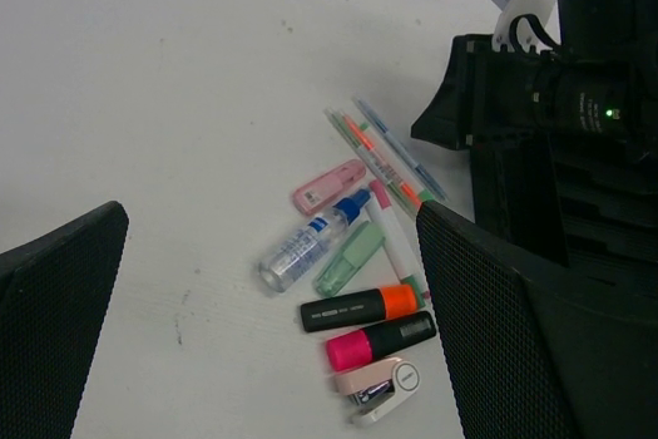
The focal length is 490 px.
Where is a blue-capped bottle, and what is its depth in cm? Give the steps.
Pixel: (313, 241)
Edge pixels: (306, 224), (329, 251)
Size in the image = √((329 − 306)² + (251 − 224)²) = 35 px
True size ≈ 3.2 cm
Depth = focal length × true size / size in the image = 490 × 3.2 / 35 = 44.8 cm
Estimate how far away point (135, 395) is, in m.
0.353
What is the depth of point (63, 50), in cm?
45.0
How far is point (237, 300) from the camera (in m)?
0.404
